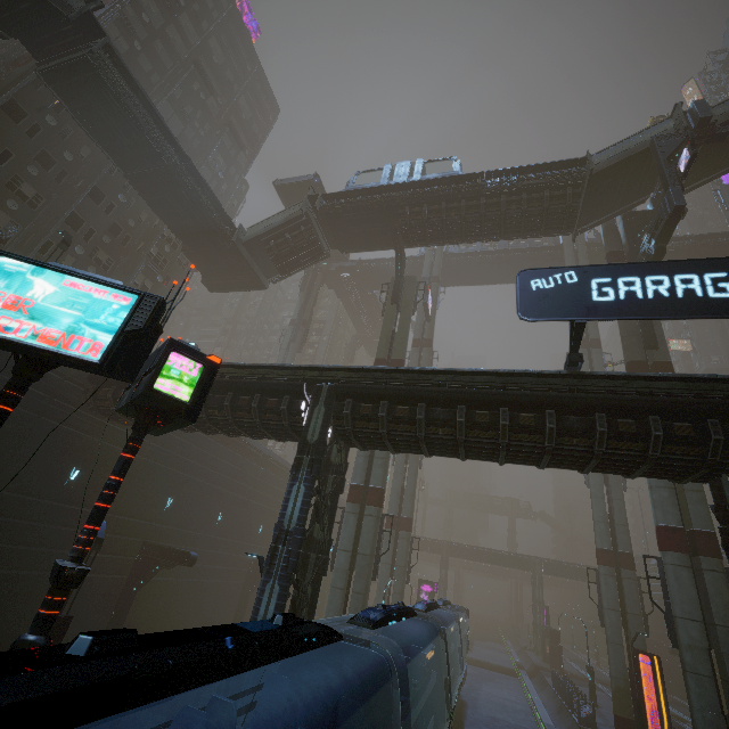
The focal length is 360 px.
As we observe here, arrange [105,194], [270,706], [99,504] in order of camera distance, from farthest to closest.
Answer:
[105,194]
[99,504]
[270,706]

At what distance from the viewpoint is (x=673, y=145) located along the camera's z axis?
20.9 metres

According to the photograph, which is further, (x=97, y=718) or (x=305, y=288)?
(x=305, y=288)

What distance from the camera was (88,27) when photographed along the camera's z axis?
18.7 meters

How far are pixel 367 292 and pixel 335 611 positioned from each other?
42624 mm

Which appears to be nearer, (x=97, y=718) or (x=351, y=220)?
(x=97, y=718)

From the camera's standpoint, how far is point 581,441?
36.0 ft

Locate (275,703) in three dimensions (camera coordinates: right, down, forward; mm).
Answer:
(-1387, 5255, 5652)

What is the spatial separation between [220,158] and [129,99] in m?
21.3

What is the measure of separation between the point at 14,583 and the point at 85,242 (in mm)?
22714

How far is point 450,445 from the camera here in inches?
504

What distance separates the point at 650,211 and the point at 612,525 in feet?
73.7

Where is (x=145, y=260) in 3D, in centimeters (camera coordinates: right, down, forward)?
(-1876, -892, 3119)

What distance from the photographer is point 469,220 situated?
82.9ft

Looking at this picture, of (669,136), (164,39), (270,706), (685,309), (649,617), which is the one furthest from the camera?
(649,617)

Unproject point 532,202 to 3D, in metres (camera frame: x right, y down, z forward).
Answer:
(10.92, -10.55, 23.69)

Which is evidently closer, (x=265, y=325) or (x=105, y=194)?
(x=105, y=194)

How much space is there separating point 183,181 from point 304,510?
78.0ft

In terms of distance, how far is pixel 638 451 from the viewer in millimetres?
10633

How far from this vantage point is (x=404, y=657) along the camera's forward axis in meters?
9.23

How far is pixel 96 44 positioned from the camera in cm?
1836

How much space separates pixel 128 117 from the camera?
2150cm

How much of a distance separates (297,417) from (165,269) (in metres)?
27.7
